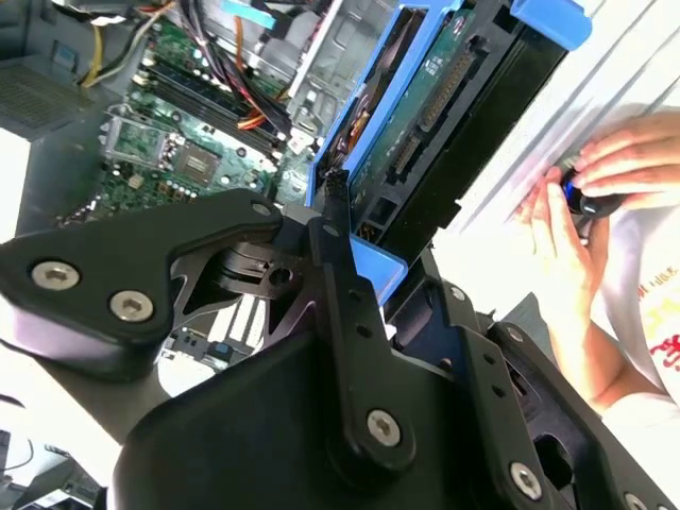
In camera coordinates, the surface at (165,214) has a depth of 9.0 cm.
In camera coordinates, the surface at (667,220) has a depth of 56.2 cm.
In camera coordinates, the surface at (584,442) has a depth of 8.7 cm.
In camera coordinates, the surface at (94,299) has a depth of 6.5 cm.
